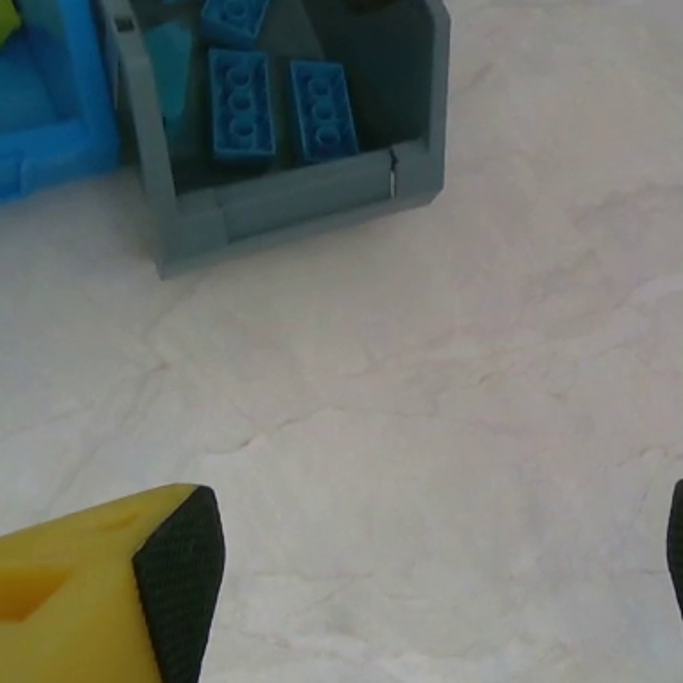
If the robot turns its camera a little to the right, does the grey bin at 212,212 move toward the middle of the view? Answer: no
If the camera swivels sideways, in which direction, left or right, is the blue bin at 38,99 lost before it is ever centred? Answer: right
